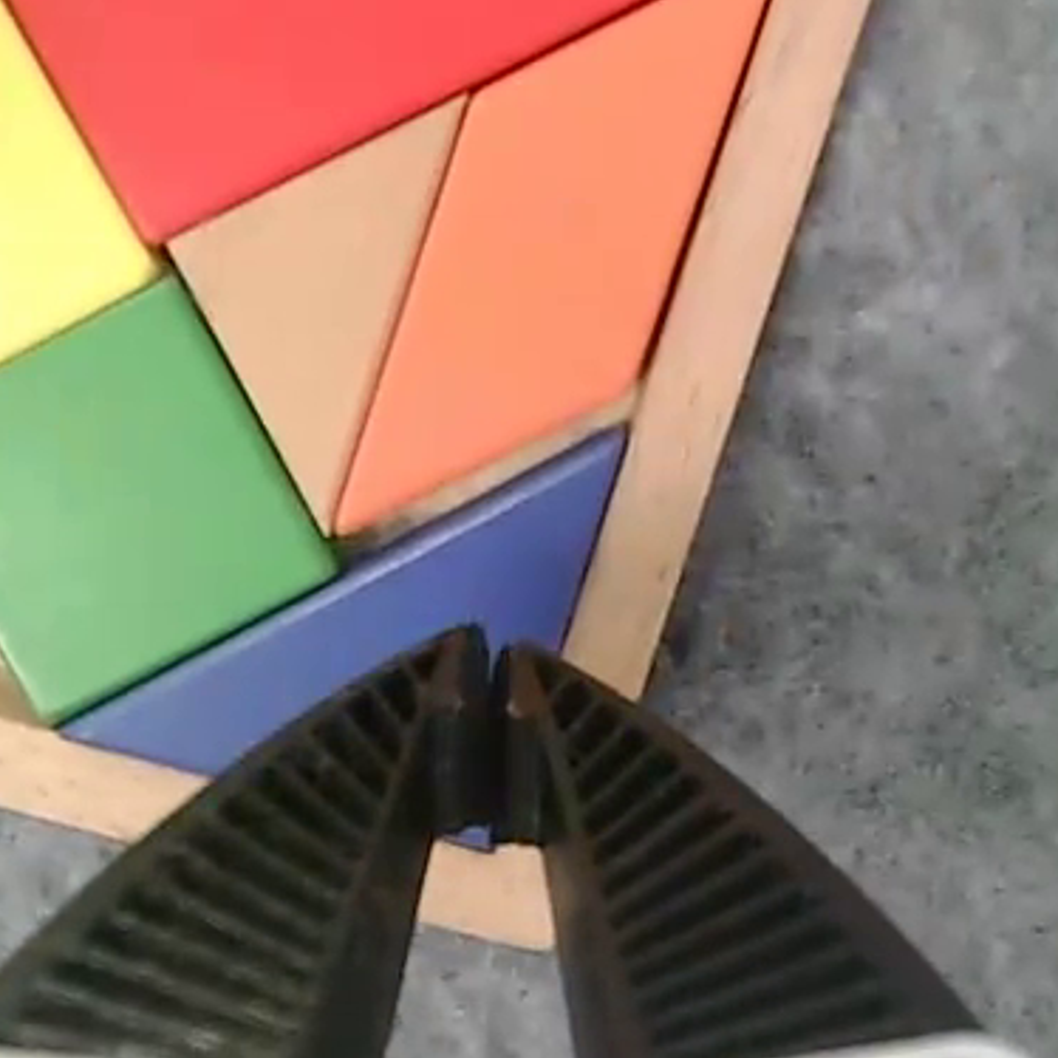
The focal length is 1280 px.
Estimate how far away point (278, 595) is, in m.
0.14
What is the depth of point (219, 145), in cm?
13.3
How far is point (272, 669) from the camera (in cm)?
14.0
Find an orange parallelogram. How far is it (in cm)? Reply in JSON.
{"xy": [558, 219], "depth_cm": 13.6}
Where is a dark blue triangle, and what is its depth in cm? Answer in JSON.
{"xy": [374, 626], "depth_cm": 14.1}
